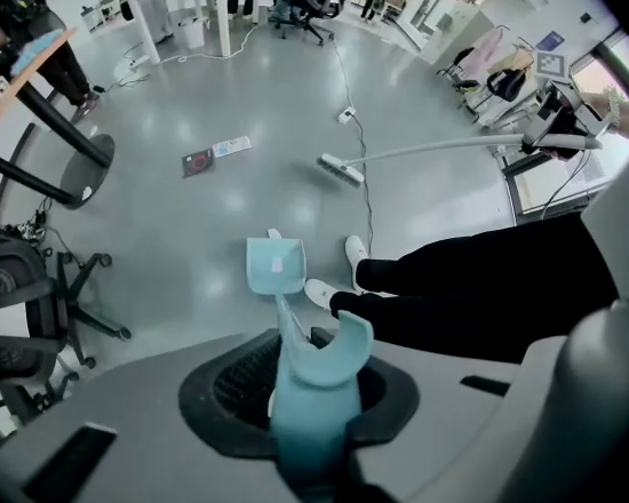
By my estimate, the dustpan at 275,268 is 738 mm from the camera.
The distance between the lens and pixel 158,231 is 651 mm.
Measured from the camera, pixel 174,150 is 706 mm away.
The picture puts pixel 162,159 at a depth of 683 mm.
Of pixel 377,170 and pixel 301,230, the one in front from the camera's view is pixel 301,230.
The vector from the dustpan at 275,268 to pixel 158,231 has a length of 621 mm.
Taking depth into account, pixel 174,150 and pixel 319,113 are 961 mm apart.
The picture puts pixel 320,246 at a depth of 874 mm.
